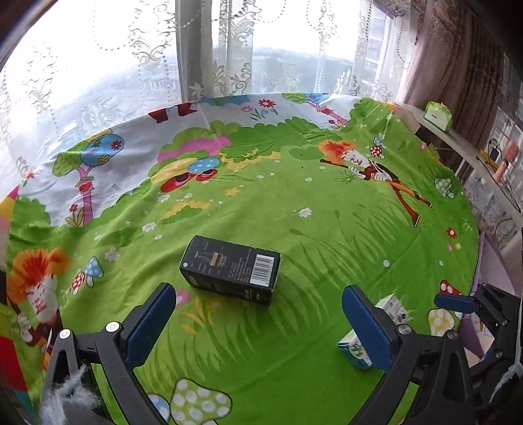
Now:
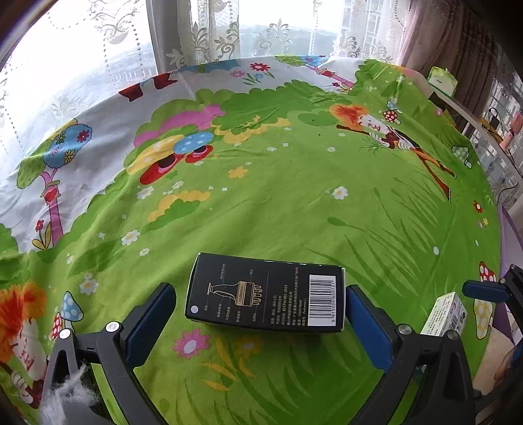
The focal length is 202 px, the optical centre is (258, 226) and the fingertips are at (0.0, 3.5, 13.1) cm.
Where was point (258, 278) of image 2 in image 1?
[226, 252]
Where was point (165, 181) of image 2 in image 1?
[179, 191]
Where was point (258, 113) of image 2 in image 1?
[257, 146]
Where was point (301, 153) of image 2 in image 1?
[282, 181]
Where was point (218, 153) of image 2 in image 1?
[220, 176]
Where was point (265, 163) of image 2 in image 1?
[253, 187]
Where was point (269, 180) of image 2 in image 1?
[252, 199]
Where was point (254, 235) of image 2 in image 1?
[234, 234]
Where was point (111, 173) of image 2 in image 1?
[138, 180]
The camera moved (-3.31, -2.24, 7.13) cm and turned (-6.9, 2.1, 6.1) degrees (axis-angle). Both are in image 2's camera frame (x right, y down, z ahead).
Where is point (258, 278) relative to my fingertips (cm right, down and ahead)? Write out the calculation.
Match in image 1: (226, 252)
Lens distortion: small
With the camera's turn undone = (226, 252) rotated by (6.9, -2.1, -6.1) degrees = (220, 231)
Shift in y = 231 − 278 = -47 px
Pixels from centre = 231 − 226 = 5 px
Depth = (focal length × move down − pixels from centre × move ahead) ÷ shift = (202 × (-2.24) − 5 × 7.13) ÷ (-47) = (-452.48 − 35.65) ÷ (-47) = -488.13 ÷ (-47) = 10.4 cm
Right of the camera = (x − centre x) × depth ÷ focal length = (258 − 258) × 10.4 ÷ 202 = 0.0 cm
Down from the camera = (y − centre y) × depth ÷ focal length = (278 − 226) × 10.4 ÷ 202 = 2.7 cm
From the fingertips = (right, down, depth) − fingertips = (0.0, 2.7, 10.4) − (0.0, 3.5, 13.1) = (0.0, -0.8, -2.7) cm
Between the fingers? maybe
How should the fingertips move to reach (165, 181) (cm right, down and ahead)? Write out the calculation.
Match in image 1: (179, 191)
Lens distortion: small
With the camera's turn undone = (179, 191) rotated by (6.9, -2.1, -6.1) degrees = (163, 174)
Shift in y = 174 − 181 = -7 px, too small to triangulate
Estimated depth ≈ 19.9 cm
Right of the camera ≈ -10.0 cm
Down from the camera ≈ -4.9 cm
From the fingertips = (right, down, depth) − fingertips = (-10.0, -4.9, 19.9) − (0.0, 3.5, 13.1) = (-10.0, -8.4, 6.8) cm
Between the fingers? no
